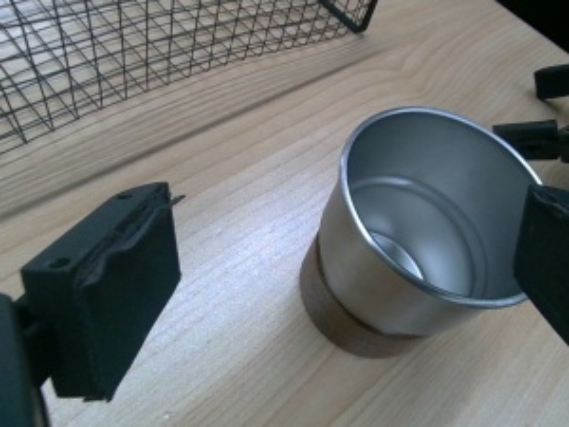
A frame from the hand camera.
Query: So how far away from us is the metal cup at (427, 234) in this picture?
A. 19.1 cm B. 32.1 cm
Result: A.
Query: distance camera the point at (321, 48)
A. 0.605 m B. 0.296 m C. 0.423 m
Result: B.
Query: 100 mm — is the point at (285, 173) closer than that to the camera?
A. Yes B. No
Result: B.
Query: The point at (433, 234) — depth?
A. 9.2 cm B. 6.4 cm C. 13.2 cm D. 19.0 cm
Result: D.
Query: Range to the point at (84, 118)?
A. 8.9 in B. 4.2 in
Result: A.
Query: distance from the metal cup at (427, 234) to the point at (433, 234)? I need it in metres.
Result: 0.003 m
